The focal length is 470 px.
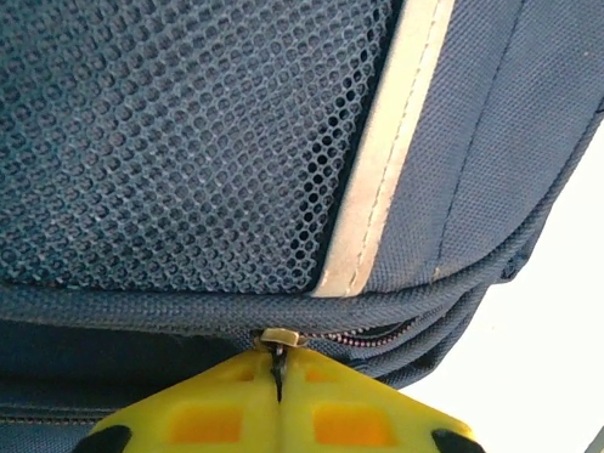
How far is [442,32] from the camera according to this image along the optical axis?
0.247 ft

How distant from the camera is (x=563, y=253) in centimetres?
30.0

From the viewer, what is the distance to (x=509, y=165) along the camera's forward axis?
10.1cm

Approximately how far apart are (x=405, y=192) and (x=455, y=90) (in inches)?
0.77

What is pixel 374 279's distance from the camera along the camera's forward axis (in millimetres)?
89

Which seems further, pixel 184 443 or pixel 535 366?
pixel 535 366

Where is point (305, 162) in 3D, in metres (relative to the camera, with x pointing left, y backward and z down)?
(-0.001, -0.077, -0.011)

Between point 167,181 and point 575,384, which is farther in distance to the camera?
point 575,384

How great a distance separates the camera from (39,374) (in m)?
0.082

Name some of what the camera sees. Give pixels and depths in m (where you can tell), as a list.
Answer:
- white band [401,119]
- zipper track [371,338]: 0.099 m
- blue mesh panel [128,95]

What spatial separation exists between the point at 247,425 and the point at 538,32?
88mm

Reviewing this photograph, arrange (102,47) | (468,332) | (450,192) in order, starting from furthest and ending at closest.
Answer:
(468,332) → (450,192) → (102,47)

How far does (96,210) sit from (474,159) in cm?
6.9

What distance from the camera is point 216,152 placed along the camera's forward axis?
0.232 feet

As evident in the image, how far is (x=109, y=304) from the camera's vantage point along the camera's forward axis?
2.73 inches

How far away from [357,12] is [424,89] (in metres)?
0.017

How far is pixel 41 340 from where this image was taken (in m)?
0.079

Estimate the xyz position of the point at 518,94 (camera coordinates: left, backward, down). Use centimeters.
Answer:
(-4.3, -9.4, -2.6)
